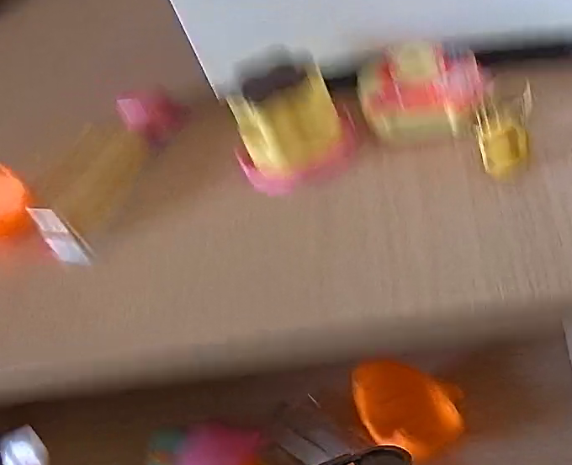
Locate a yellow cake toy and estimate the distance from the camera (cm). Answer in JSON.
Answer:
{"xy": [287, 123], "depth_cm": 26.6}

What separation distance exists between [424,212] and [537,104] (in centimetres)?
7.5

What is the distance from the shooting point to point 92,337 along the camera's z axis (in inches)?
11.14

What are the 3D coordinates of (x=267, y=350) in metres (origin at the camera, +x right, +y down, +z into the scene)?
(-0.007, 0.045, 0.242)

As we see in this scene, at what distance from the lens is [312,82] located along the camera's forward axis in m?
0.267

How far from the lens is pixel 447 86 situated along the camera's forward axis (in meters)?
0.263

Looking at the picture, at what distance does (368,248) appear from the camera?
0.815 feet

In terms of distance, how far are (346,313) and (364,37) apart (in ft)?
0.401

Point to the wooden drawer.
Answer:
(531,435)

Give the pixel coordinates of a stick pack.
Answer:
[93, 182]

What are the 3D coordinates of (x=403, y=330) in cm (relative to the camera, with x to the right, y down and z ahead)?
(4.2, 3.5, 22.1)

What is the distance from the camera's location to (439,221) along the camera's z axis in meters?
0.241

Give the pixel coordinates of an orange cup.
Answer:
[405, 409]

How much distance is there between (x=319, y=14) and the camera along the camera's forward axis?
26.0 centimetres

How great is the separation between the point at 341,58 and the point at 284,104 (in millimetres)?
35

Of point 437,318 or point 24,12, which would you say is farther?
point 24,12

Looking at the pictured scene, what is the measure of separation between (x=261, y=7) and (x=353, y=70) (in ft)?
0.171

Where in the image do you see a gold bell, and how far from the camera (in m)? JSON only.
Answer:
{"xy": [505, 144], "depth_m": 0.240}

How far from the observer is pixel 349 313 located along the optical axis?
233 millimetres

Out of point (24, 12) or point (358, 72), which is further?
point (24, 12)

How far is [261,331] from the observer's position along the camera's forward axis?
0.806 ft
